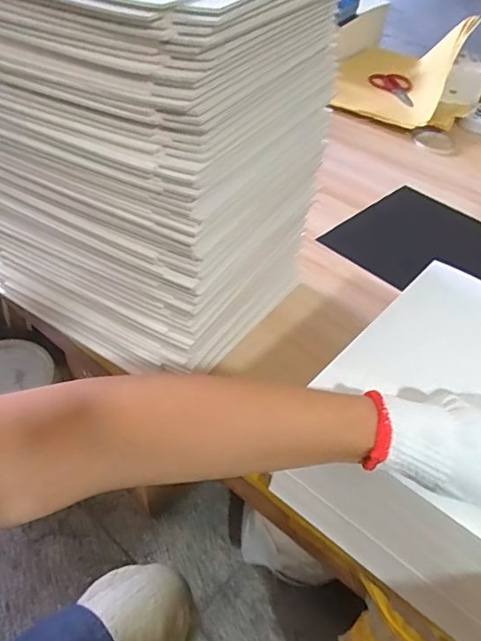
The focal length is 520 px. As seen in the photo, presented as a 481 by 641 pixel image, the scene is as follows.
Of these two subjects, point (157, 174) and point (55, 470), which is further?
point (157, 174)

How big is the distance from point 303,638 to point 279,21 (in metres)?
1.154

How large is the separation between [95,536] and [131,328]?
899 mm

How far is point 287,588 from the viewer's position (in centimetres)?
115.7

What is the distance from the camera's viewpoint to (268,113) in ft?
1.443

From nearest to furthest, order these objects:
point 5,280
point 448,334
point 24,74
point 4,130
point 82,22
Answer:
point 82,22
point 24,74
point 4,130
point 448,334
point 5,280

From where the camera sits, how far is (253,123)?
0.424 metres

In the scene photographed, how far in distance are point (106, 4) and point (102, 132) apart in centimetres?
8.3

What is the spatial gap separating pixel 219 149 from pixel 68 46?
126mm

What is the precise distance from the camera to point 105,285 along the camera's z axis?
524mm

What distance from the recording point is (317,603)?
3.699ft

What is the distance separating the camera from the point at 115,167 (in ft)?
1.273

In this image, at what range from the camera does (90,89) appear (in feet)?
1.210

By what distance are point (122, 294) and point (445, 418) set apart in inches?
12.68

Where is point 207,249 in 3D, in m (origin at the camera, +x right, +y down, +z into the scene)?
(-0.028, -0.058, 0.422)

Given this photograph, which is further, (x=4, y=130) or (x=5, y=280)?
(x=5, y=280)

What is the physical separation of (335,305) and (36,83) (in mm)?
445

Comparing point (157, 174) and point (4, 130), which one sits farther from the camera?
point (4, 130)

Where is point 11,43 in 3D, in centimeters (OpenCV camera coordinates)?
(-17.0, -20.6, 38.0)

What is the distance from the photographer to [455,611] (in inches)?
15.65

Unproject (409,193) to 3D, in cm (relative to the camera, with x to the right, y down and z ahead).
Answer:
(28.5, -21.4, 88.5)

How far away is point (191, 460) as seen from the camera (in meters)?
0.341

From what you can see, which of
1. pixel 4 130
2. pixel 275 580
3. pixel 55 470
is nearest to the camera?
pixel 55 470
